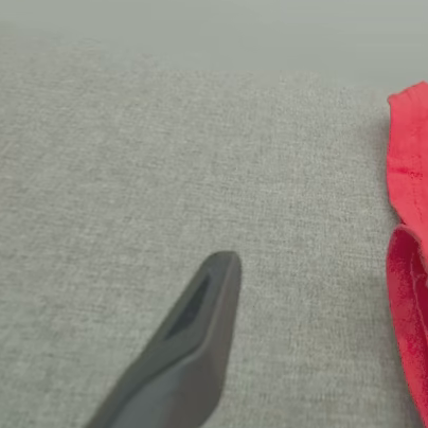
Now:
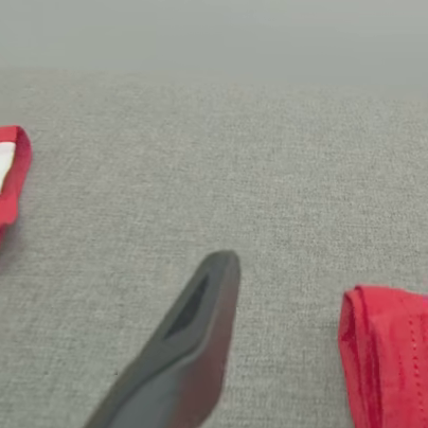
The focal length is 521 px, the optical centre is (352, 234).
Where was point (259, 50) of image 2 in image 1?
[246, 24]
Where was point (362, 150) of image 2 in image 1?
[366, 158]
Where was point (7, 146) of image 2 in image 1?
out of view
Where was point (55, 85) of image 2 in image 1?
[4, 46]
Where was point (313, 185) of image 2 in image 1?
[307, 199]
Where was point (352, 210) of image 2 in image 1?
[354, 235]
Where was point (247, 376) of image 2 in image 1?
out of view
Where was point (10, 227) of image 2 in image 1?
out of view
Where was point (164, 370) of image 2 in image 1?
on the gripper
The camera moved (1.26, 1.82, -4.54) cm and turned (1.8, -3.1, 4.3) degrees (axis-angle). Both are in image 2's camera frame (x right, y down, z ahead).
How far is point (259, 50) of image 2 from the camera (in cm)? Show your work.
In image 1: (246, 24)
Lens distortion: small
Corrected for the turn = (246, 24) rotated by (-1.8, 3.1, -4.3) degrees = (262, 52)
Parallax in x = 262 − 259 = 3 px, too small to triangulate
Depth ≈ 67.4 cm
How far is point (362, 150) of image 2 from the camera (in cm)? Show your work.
In image 1: (366, 158)
Lens distortion: small
Corrected for the turn = (366, 158) rotated by (-1.8, 3.1, -4.3) degrees = (389, 173)
Parallax in x = 389 − 362 = 27 px
Pixels from centre = 389 − 352 = 37 px
Depth = (focal length × move right − pixels from centre × move ahead) / parallax = (521 × 1.26 − 37 × (-4.54)) / 27 = (656.46 − (-167.98)) / 27 = 824.44 / 27 = 30.5 cm
